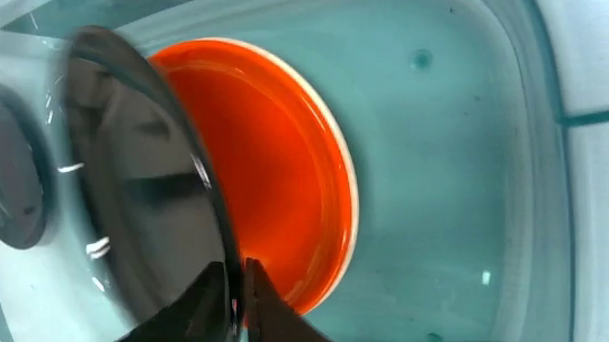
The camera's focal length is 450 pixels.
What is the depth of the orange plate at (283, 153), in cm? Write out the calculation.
Actual size ≈ 12.2 cm
Opposite edges: (219, 39), (334, 286)
Size in the image = √((334 − 219)² + (286 − 39)²) = 272 px
Depth = focal length × actual size ÷ size in the image = 450 × 12.2 ÷ 272 = 20.2 cm
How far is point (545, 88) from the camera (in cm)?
15.4
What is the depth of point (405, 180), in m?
0.194
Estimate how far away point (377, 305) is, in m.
0.223
